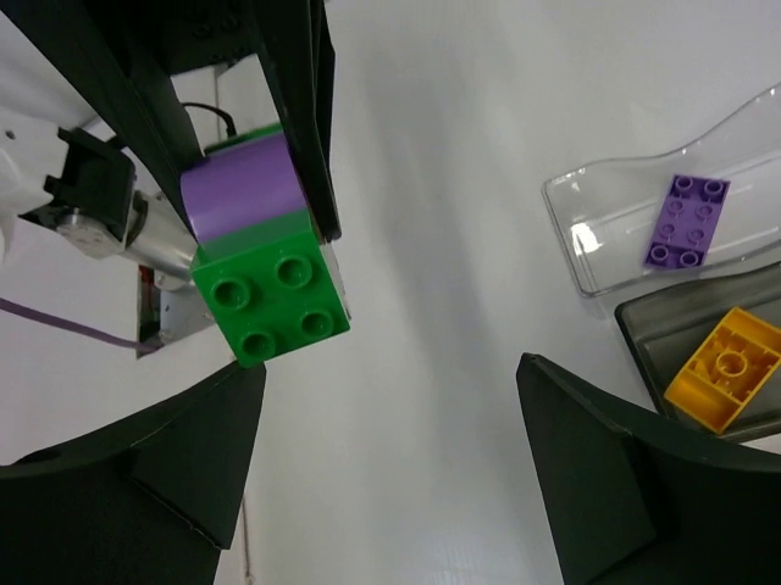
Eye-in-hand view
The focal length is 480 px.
1. After exchanging the positions of the green lego at (261,277) and the purple brick at (685,230), would the camera see the purple brick at (685,230) as the nearer of the two?
yes
2. Would the green lego at (261,277) need a longer hook than the purple brick at (685,230) to pull it in to the camera?
no
3. Which side of the gripper, from the camera's view, would an incorrect description put the purple brick at (685,230) on, right or left?
left
4. Suppose a light puff of air blows the purple brick at (685,230) slightly toward the camera's left. Do the purple brick at (685,230) and the green lego at (261,277) end up further apart or closer together?
closer together
